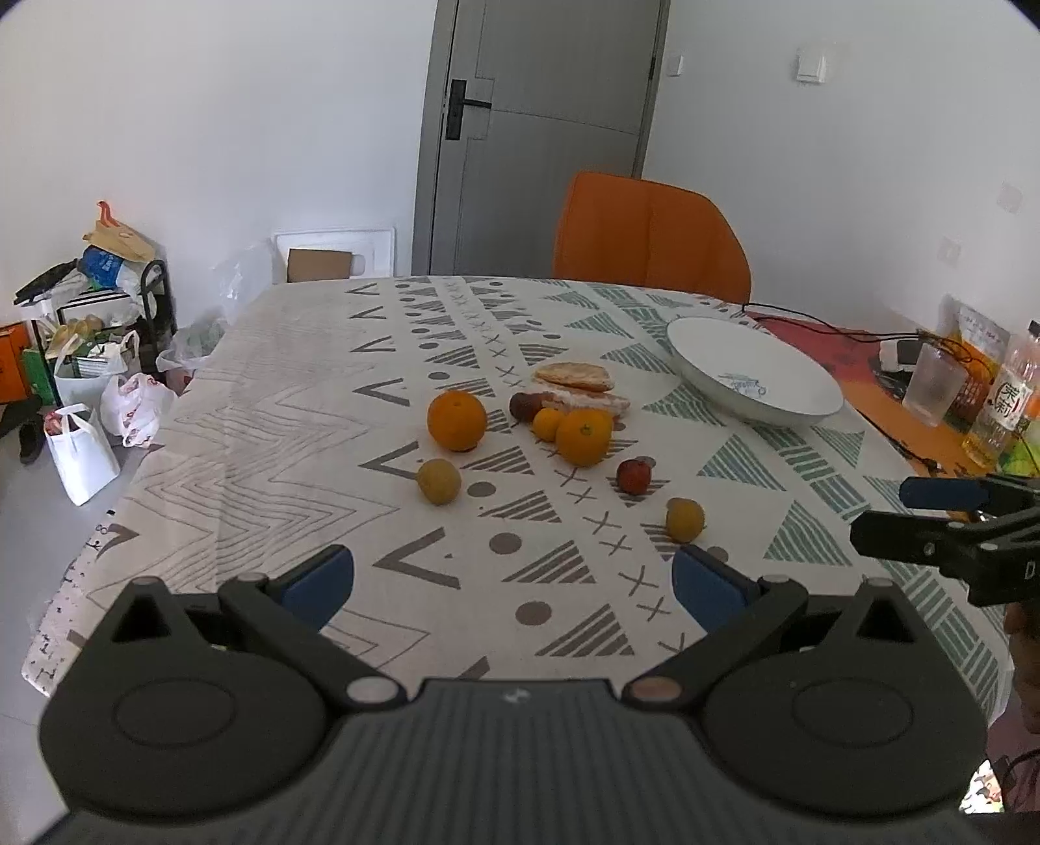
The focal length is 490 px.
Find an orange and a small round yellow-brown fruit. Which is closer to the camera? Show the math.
Orange: at (456, 418), depth ≈ 32.0 cm
Small round yellow-brown fruit: at (439, 480), depth ≈ 28.5 cm
Comparison: 28.5 < 32.0
Closer to the camera: small round yellow-brown fruit
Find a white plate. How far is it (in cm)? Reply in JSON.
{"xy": [741, 368], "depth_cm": 50.4}
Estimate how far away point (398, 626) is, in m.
0.217
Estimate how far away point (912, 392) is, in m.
0.535
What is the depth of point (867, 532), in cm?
15.6
